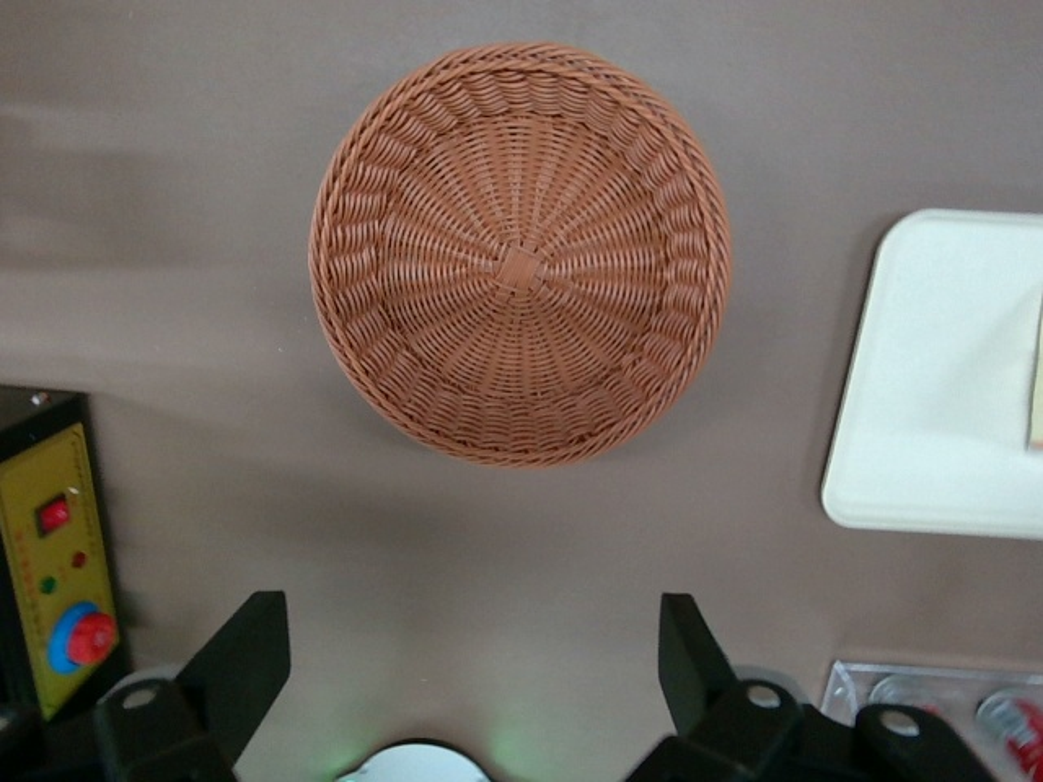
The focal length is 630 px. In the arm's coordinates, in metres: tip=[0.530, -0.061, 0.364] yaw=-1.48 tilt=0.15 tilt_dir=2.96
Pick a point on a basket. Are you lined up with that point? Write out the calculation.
Basket: at (523, 256)
Spot straight below the gripper: (525, 329)
Error right in the picture ≈ -0.001 m
Error up in the picture ≈ 0.056 m
Picture right, in the arm's axes = (cos(yaw), sin(yaw)) = (cos(-1.48), sin(-1.48)) = (0.091, -0.996)
Picture up, in the arm's axes = (-sin(yaw), cos(yaw)) = (0.996, 0.091)
Move = error right × picture right + error up × picture up = -0.001 × (0.091, -0.996) + 0.056 × (0.996, 0.091) = (0.056, 0.006) m
Goal = tip + move = (0.530, -0.061) + (0.056, 0.006) = (0.586, -0.055) m
Distance to move = √(0.056² + 0.006²) = 0.056 m
Lined up (within 0.02 m)? 0.056 ≥ 0.02, so no
